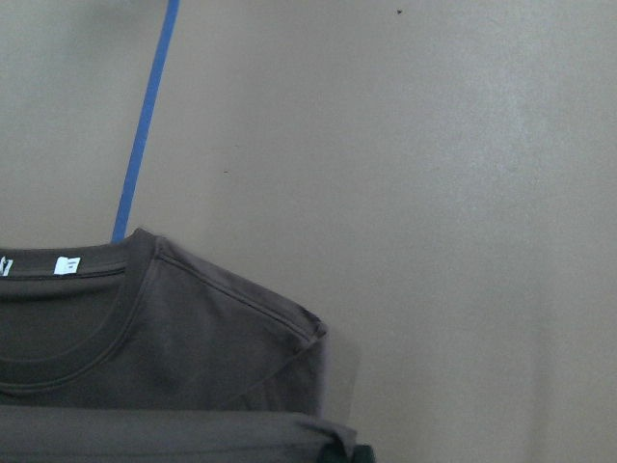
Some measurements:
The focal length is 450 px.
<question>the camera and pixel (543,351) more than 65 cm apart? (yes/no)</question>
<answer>no</answer>
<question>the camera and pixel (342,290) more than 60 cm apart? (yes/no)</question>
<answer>no</answer>
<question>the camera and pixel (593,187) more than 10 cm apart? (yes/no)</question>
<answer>yes</answer>
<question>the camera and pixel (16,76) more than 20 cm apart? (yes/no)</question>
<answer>yes</answer>
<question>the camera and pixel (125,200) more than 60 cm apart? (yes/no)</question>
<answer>no</answer>
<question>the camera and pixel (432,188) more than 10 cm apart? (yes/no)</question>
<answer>yes</answer>
